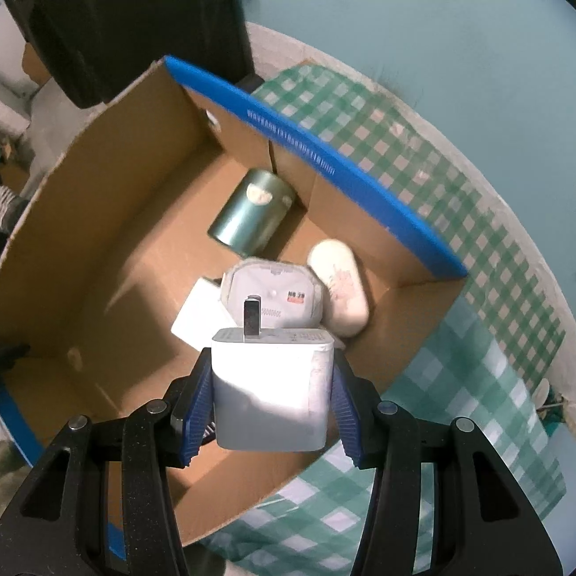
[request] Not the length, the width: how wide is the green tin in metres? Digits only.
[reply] 0.041
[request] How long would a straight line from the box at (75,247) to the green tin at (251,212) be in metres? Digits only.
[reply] 0.155
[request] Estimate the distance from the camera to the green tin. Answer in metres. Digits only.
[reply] 0.178
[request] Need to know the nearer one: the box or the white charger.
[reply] white charger
